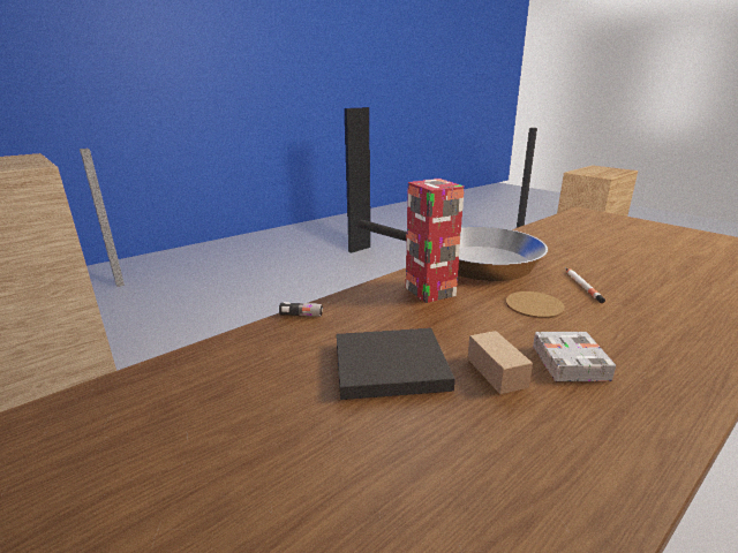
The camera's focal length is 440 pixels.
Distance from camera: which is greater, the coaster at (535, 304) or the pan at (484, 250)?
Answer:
pan
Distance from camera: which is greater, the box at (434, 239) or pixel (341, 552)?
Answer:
box at (434, 239)
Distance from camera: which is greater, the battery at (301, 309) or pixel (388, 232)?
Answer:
pixel (388, 232)
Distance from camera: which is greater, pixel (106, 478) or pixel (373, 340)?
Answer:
pixel (373, 340)
